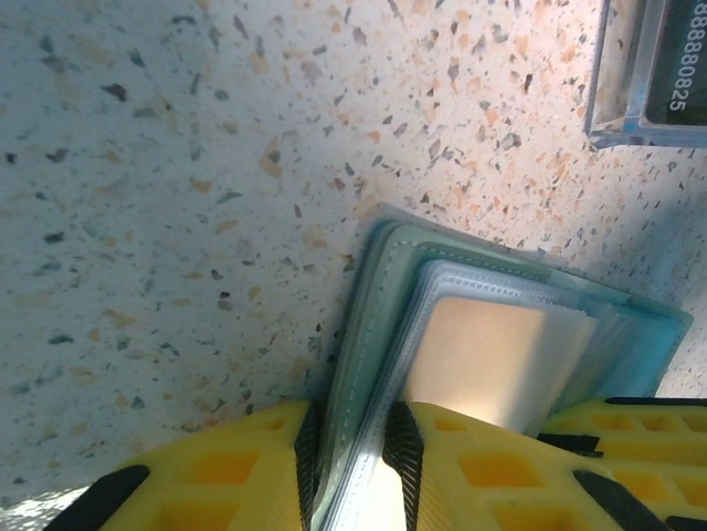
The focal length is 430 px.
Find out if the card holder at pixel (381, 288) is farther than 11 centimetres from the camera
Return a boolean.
false

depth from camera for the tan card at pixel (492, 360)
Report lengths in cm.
10.5 centimetres

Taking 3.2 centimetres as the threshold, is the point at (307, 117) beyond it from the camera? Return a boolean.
true

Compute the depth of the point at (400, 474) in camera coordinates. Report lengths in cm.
8.9 centimetres

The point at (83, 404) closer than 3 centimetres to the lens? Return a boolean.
false

